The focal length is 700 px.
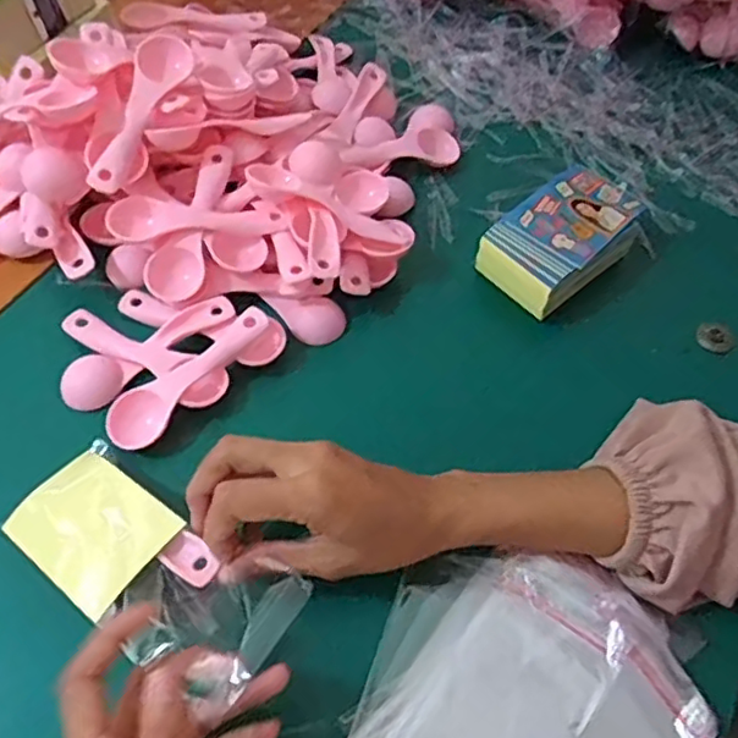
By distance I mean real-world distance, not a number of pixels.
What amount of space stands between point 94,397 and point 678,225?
0.418m

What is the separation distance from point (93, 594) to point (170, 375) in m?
0.130

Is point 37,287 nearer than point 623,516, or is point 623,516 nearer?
point 623,516

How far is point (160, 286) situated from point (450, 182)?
0.771ft

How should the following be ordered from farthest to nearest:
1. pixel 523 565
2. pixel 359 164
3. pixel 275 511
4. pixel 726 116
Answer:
1. pixel 726 116
2. pixel 359 164
3. pixel 523 565
4. pixel 275 511

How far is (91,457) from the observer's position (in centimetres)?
38.6

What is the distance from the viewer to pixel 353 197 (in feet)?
1.547

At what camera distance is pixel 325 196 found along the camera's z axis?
0.463 m

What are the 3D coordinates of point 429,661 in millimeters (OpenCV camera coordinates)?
(29, 142, 340)

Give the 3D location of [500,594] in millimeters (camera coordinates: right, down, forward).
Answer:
(67, 115, 357)

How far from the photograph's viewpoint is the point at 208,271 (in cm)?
44.5

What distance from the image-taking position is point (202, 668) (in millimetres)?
297

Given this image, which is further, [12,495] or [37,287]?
[37,287]

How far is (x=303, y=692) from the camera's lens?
1.086 ft

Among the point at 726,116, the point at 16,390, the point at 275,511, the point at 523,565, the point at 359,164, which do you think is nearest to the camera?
the point at 275,511

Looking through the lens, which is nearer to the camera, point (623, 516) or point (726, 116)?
point (623, 516)

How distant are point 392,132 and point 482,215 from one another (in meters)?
0.104

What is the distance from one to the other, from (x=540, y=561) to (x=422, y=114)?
1.204ft

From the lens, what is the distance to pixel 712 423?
14.25 inches

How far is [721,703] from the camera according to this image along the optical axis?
37.6 centimetres

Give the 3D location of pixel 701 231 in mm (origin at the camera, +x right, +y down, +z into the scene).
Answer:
(240, -99, 504)

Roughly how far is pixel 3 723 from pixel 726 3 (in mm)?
694

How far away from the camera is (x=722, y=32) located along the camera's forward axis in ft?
1.928
